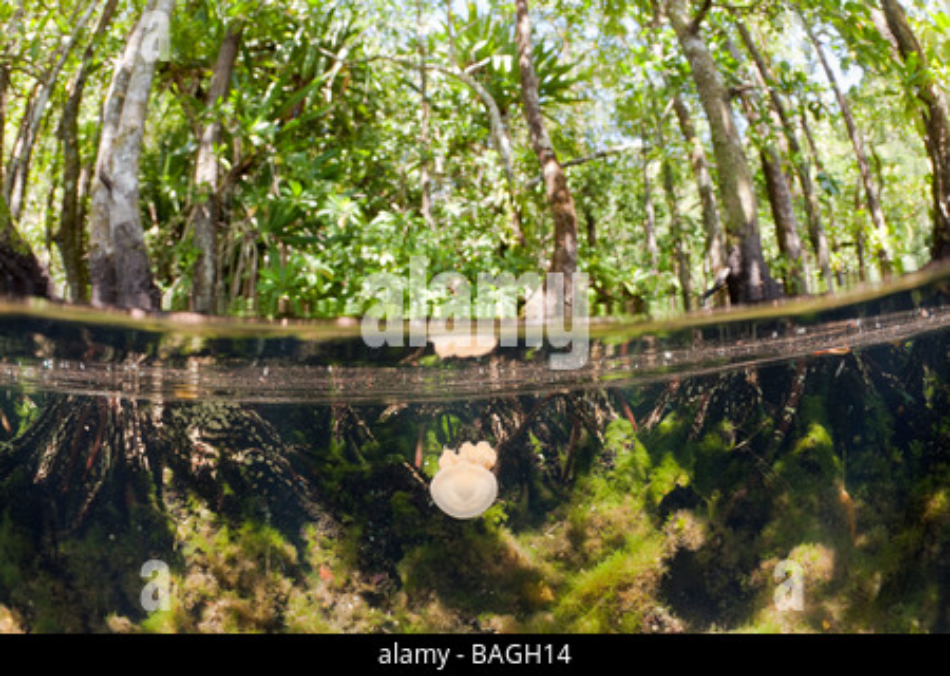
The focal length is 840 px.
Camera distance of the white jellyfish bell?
~1.4 meters
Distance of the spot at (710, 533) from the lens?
~1.4 meters
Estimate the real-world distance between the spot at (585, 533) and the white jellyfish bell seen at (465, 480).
~0.2 meters
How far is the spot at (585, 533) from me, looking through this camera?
~1.4 meters
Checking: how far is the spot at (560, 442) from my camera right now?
~1.4 meters
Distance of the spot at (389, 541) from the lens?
~1.4 meters
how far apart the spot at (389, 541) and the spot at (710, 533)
~0.5 meters
